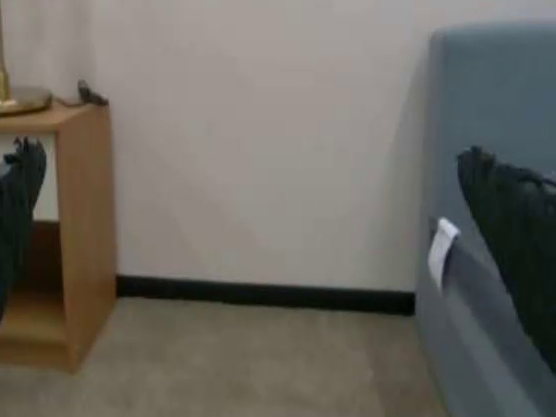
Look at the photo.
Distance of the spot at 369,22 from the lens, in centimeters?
122.7 cm
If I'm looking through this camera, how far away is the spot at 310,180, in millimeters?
1307 mm
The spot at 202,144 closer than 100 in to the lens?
yes
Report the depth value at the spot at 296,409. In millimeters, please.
1038 mm
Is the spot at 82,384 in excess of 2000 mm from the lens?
no
